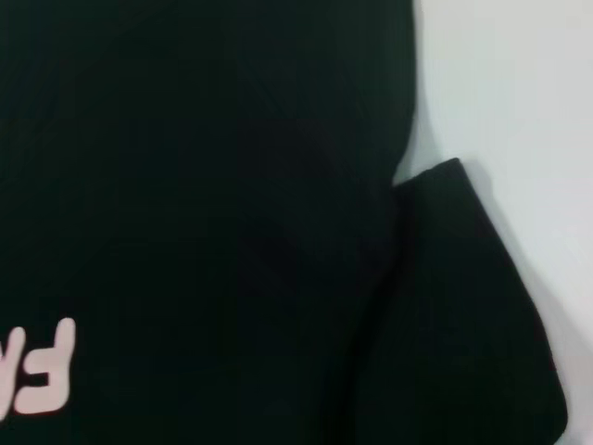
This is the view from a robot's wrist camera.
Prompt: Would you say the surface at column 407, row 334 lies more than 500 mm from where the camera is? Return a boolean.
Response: false

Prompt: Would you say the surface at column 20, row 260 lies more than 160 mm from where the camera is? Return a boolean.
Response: true

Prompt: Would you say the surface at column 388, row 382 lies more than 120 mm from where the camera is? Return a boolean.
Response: true

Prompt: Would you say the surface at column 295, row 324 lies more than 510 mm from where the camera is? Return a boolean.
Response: false

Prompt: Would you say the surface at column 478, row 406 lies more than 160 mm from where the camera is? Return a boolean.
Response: true

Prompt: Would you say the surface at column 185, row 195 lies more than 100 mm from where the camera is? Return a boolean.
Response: true

